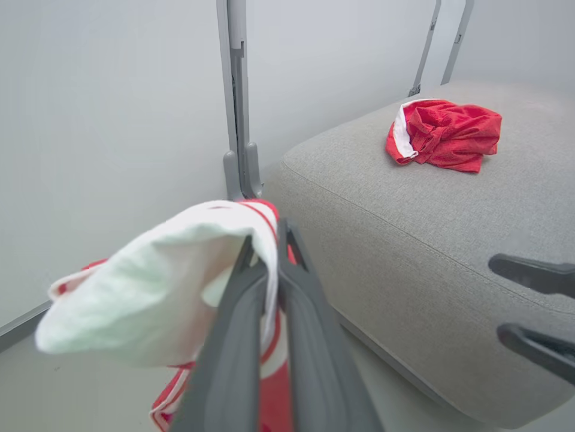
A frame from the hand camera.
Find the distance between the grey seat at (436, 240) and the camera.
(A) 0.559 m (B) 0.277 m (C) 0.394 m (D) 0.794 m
C

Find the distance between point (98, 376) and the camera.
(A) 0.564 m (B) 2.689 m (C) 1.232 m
A

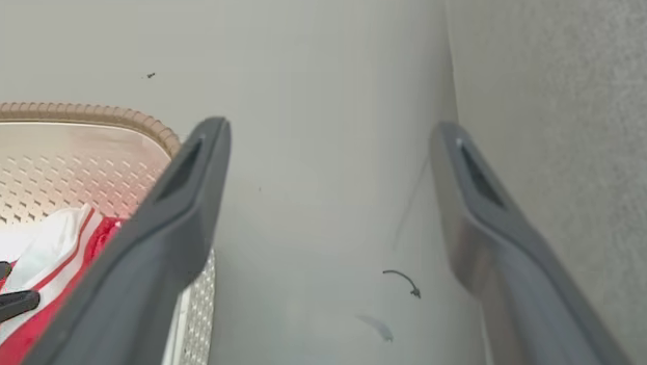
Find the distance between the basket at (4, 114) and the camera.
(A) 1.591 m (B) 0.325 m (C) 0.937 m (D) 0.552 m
B

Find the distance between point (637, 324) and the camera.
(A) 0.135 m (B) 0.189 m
A

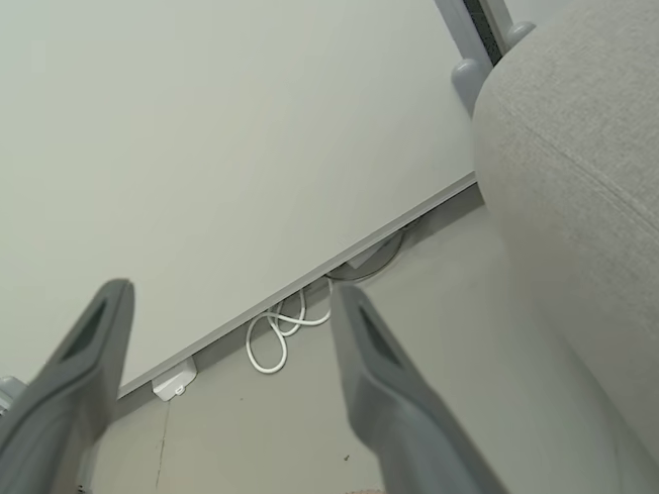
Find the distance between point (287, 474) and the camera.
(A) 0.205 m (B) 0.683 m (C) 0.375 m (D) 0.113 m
B

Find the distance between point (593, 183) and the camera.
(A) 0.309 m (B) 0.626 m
A

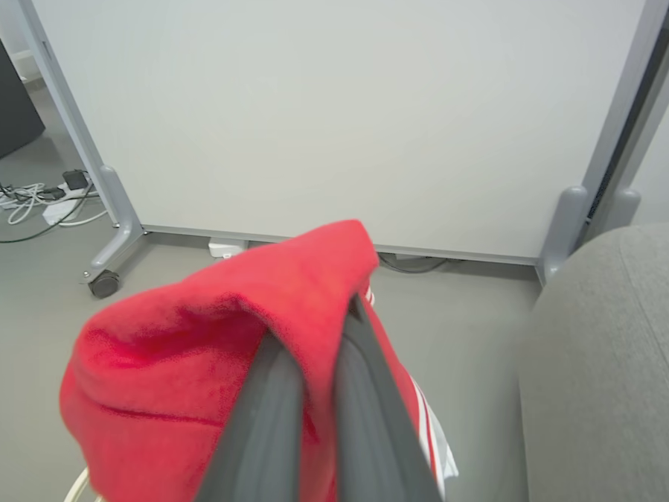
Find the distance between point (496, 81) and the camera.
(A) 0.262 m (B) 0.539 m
B

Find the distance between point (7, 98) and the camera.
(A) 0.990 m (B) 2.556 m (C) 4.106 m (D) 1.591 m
D

